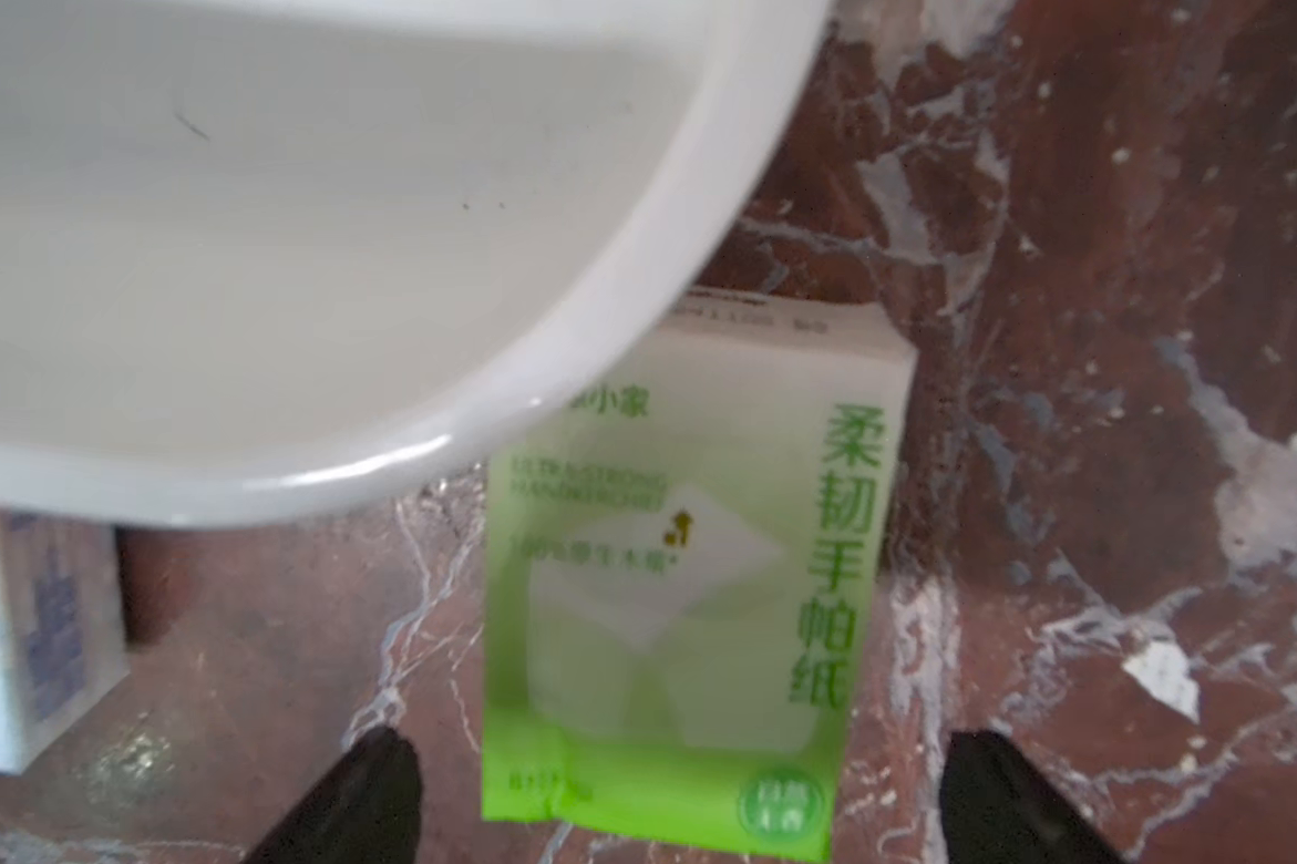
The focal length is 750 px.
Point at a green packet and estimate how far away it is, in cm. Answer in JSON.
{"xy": [692, 505], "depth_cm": 9.5}
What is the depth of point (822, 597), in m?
0.097
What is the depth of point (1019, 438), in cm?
12.1
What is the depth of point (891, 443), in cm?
9.3
